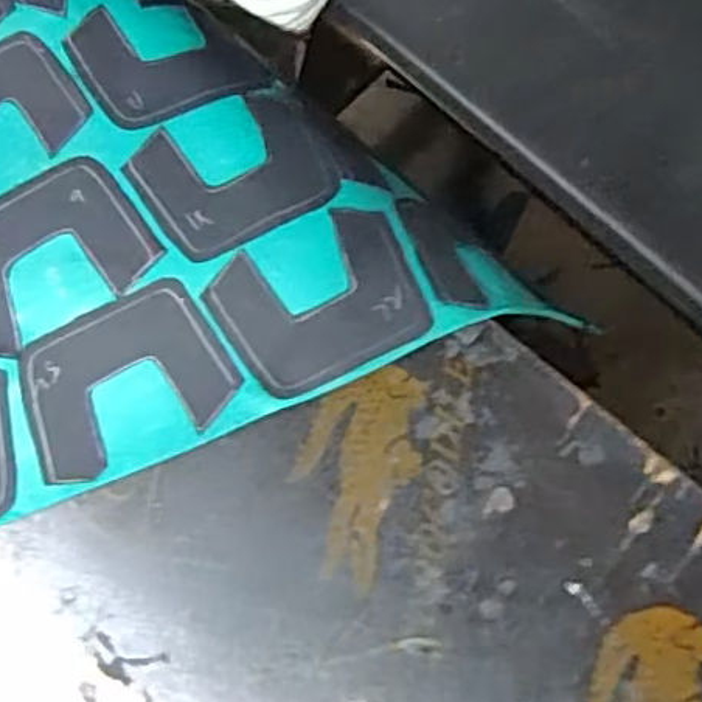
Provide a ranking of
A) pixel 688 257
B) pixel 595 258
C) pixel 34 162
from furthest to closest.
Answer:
1. pixel 595 258
2. pixel 688 257
3. pixel 34 162

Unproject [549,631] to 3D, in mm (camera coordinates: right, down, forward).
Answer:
(87, 123, 457)

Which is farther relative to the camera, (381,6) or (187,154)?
(381,6)

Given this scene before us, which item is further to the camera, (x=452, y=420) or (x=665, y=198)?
(x=665, y=198)

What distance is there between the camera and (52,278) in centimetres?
44.3

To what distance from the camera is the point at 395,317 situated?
0.450m

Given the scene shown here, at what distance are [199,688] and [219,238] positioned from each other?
211 millimetres

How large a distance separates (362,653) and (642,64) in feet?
1.703

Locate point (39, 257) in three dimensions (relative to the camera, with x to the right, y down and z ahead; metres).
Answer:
(-0.164, -0.049, 0.443)

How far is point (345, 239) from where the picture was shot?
457 mm

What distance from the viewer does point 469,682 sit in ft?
1.477

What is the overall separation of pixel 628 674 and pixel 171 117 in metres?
0.348

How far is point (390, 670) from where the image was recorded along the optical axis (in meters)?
0.447

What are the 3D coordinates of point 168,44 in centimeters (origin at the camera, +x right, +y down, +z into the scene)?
(-10.6, -17.7, 47.8)

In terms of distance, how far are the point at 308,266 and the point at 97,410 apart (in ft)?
0.420

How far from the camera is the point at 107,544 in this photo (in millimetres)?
442

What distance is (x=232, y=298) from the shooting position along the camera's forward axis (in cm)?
44.7

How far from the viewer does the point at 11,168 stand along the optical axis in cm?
44.8

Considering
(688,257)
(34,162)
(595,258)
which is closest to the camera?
(34,162)

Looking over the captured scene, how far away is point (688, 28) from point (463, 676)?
533 mm

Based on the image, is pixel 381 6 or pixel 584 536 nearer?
pixel 584 536

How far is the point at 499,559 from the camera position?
0.459 m

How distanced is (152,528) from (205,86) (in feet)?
0.787
